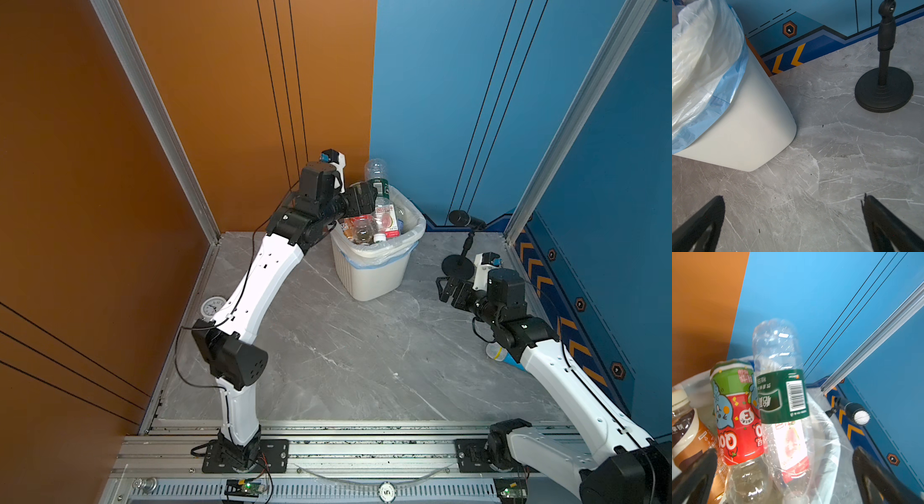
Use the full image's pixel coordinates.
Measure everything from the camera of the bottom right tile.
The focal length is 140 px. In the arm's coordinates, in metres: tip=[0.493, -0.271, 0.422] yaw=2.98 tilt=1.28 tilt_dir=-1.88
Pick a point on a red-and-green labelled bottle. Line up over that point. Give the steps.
Red-and-green labelled bottle: at (736, 415)
Where the gripper would land: (739, 489)
Gap right in the picture ≈ -0.027 m
Gap up in the picture ≈ 0.061 m
Picture right, in the arm's axes = (cos(yaw), sin(yaw)) = (cos(2.98), sin(2.98)) = (-0.987, 0.161)
Picture up, in the arm's axes = (-sin(yaw), cos(yaw)) = (-0.161, -0.987)
Move = gap right × picture right + gap up × picture up = -0.027 × (-0.987, 0.161) + 0.061 × (-0.161, -0.987) = (0.017, -0.065) m
Target = tip + move = (0.493, -0.271) + (0.017, -0.065) = (0.510, -0.336) m
Distance to move = √(0.017² + (-0.065)²) = 0.067 m
Lined up already (within 0.02 m)? 0.067 ≥ 0.02, so no
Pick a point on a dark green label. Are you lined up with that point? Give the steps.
Dark green label: at (778, 397)
Where the gripper would land: (739, 489)
Gap right in the picture ≈ 0.007 m
Gap up in the picture ≈ 0.066 m
Picture right, in the arm's axes = (cos(yaw), sin(yaw)) = (cos(2.98), sin(2.98)) = (-0.987, 0.161)
Picture up, in the arm's axes = (-sin(yaw), cos(yaw)) = (-0.161, -0.987)
Move = gap right × picture right + gap up × picture up = 0.007 × (-0.987, 0.161) + 0.066 × (-0.161, -0.987) = (-0.018, -0.064) m
Target = tip + move = (0.493, -0.271) + (-0.018, -0.064) = (0.475, -0.335) m
Distance to move = √((-0.018)² + (-0.064)²) = 0.066 m
Lined up (within 0.02 m)? 0.066 ≥ 0.02, so no
